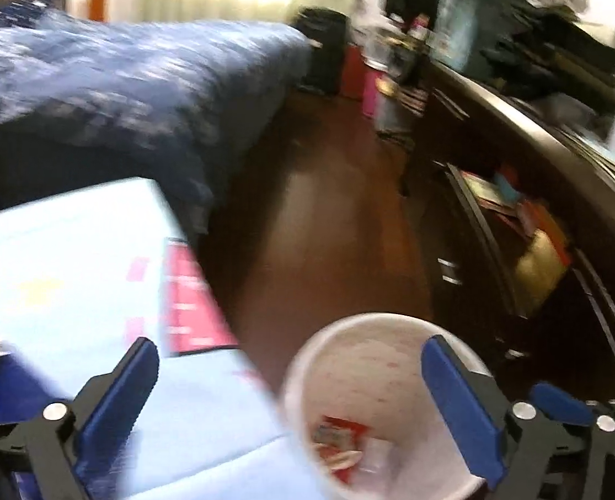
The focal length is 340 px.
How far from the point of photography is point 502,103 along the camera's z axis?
62.1 cm

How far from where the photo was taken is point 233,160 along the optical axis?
0.978 metres

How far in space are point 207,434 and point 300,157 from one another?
5.091ft

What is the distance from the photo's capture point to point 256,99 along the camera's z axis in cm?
107.9

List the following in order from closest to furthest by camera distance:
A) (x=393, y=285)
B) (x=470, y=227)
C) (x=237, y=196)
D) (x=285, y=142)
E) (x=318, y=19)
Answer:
1. (x=470, y=227)
2. (x=393, y=285)
3. (x=237, y=196)
4. (x=285, y=142)
5. (x=318, y=19)

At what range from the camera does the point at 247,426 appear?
0.561 ft

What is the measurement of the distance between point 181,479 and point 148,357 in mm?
96

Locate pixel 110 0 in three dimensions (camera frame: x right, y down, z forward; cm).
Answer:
(-176.0, -228.2, 206.1)

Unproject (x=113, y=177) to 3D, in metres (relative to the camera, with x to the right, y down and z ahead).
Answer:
(-0.332, -0.124, 0.506)

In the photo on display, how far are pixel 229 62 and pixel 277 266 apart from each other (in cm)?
59.2

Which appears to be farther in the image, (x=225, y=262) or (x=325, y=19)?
(x=325, y=19)

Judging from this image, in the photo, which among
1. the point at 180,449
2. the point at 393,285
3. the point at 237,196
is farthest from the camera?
the point at 237,196

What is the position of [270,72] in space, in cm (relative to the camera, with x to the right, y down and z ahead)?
(-11.5, -57.9, 99.6)

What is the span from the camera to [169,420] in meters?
0.162

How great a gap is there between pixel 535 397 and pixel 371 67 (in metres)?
2.340

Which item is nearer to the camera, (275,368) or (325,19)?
(275,368)

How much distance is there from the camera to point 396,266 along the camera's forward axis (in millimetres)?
1096

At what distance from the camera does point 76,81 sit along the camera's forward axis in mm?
473

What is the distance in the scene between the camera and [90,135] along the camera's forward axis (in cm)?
46.2

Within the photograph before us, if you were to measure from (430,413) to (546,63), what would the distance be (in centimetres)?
68.8

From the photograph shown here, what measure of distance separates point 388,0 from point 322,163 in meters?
0.915

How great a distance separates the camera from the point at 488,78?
719 millimetres

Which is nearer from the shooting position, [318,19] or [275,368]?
[275,368]
